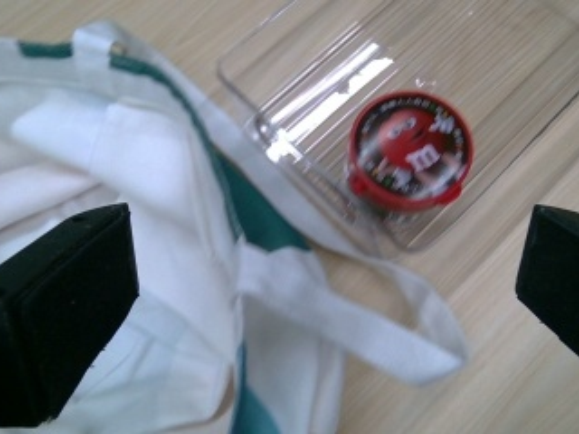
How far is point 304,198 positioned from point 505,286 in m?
0.15

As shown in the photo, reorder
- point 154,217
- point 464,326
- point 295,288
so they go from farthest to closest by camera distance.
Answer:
point 154,217, point 464,326, point 295,288

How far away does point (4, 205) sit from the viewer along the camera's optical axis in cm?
26.6

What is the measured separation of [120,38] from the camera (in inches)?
9.49

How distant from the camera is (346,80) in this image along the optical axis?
1.001ft

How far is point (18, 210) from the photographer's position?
0.882ft

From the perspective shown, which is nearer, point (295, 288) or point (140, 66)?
point (295, 288)

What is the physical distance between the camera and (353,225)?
27.6 centimetres

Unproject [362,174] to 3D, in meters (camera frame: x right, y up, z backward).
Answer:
(0.041, 0.024, -0.217)

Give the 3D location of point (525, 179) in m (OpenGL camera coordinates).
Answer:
(0.170, 0.027, -0.277)

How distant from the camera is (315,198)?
28.4 centimetres

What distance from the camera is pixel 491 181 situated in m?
0.28

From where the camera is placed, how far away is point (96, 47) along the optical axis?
0.23m

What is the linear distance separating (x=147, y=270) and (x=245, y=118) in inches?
5.23

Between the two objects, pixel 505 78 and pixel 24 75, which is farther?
pixel 505 78

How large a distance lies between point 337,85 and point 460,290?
17.6cm

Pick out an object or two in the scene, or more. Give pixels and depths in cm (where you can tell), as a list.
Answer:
- clear plastic tray [493,55]
- red round tin [409,150]: 21.3 cm
- white tote bag [87,163]: 25.5 cm

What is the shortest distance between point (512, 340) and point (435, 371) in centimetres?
9.8
